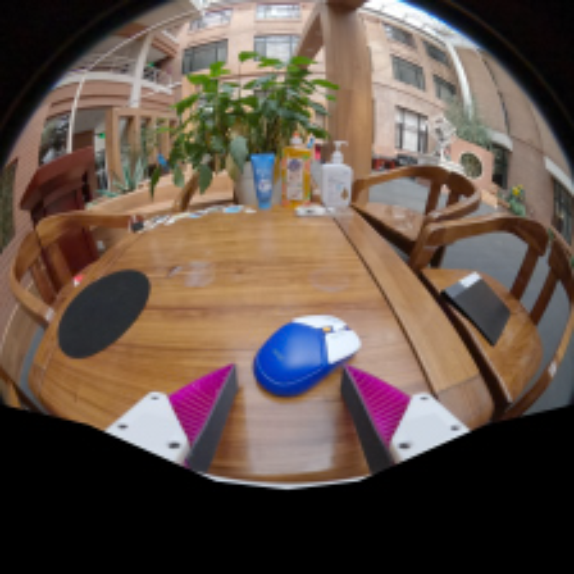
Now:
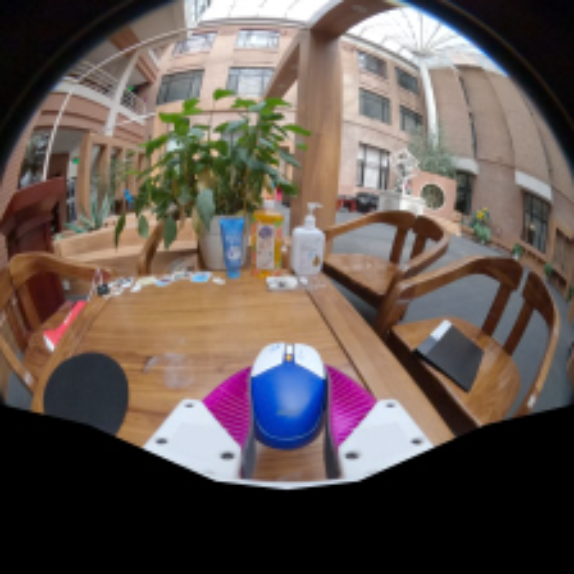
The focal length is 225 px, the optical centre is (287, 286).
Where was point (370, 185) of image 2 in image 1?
[409, 148]
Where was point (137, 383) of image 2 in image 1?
[158, 286]
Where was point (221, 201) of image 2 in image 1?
[255, 148]
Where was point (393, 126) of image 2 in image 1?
[428, 93]
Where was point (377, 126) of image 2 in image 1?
[413, 92]
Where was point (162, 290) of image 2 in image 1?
[195, 220]
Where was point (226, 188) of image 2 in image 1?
[260, 138]
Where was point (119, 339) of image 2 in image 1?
[148, 258]
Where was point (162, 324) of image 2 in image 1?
[192, 242]
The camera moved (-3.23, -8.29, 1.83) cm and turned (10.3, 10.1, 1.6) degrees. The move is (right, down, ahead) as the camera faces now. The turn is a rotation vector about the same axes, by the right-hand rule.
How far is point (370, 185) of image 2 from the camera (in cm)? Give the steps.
Same point in image 1: (409, 148)
Lens distortion: too large to triangulate
Estimated depth ≈ 665.6 cm
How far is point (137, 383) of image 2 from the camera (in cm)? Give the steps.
Same point in image 1: (158, 286)
Lens distortion: too large to triangulate
Estimated depth ≈ 24.9 cm
